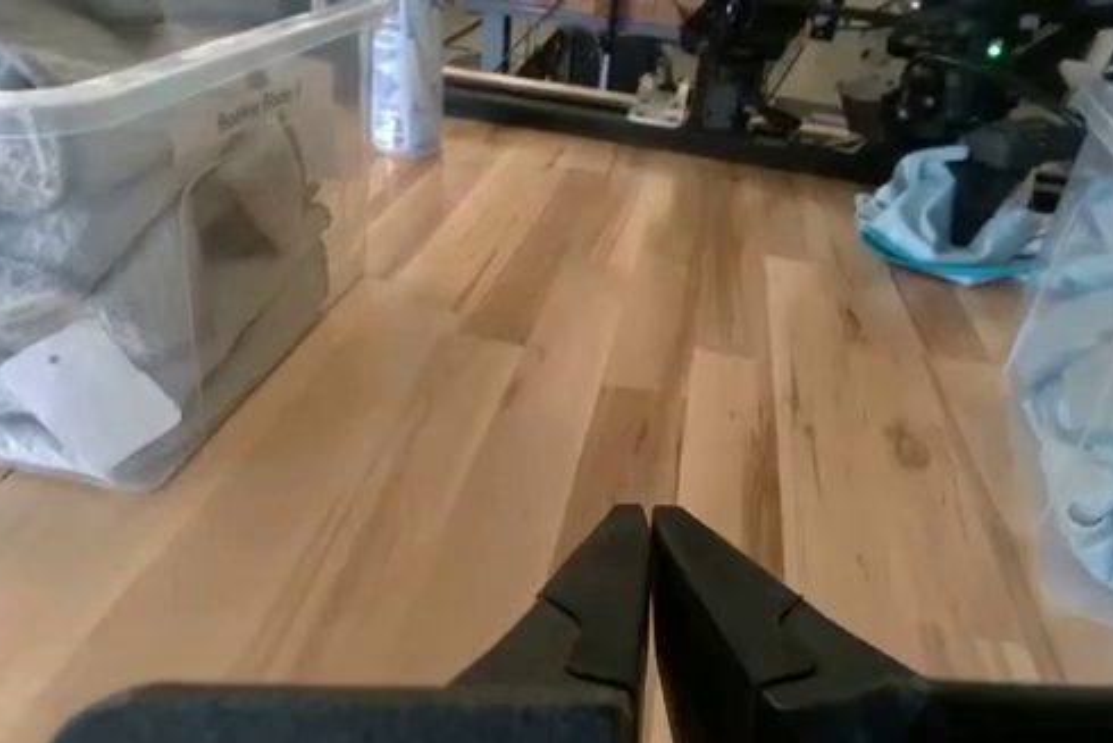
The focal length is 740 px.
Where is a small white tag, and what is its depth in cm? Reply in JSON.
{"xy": [94, 398], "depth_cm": 26.0}
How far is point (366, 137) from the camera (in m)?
0.39
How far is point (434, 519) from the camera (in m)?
0.28
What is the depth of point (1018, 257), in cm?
51.5
